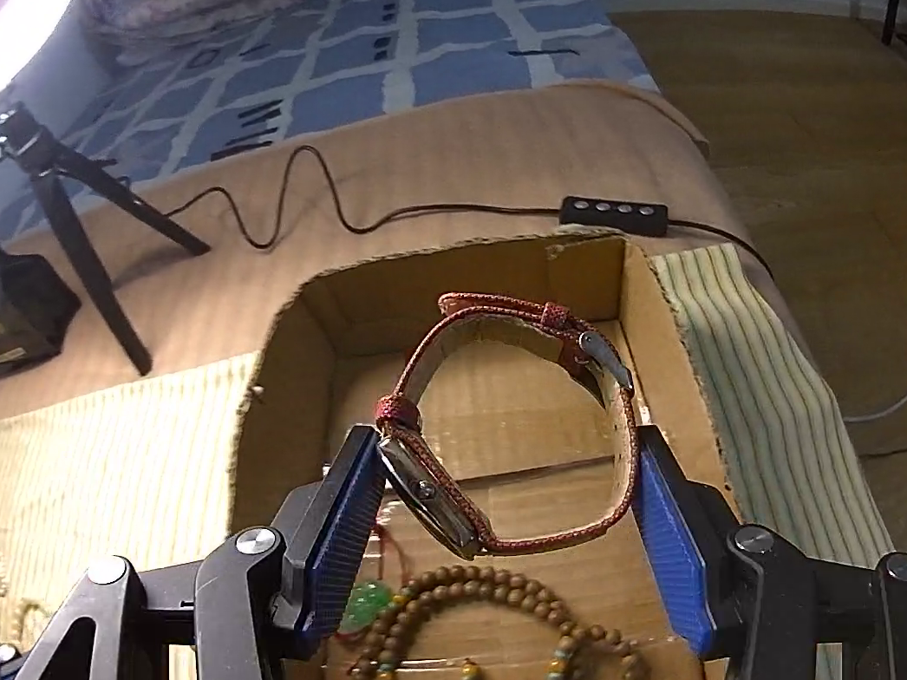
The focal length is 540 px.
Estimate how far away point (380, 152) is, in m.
0.428
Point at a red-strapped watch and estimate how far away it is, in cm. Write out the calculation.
Position in the image: (547, 330)
Edges: (380, 434), (633, 409)
Apparent size = sqrt((633 - 380)**2 + (434 - 409)**2) = 254 px
Physical size ~ 5.4 cm
Distance from the camera = focal length * physical size / apparent size = 540 * 5.4 / 254 = 11.5 cm
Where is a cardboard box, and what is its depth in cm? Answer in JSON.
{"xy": [513, 428], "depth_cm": 24.2}
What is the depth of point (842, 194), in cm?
80.7
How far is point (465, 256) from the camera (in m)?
0.243
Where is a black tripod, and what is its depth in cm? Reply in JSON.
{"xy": [70, 162], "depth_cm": 26.2}
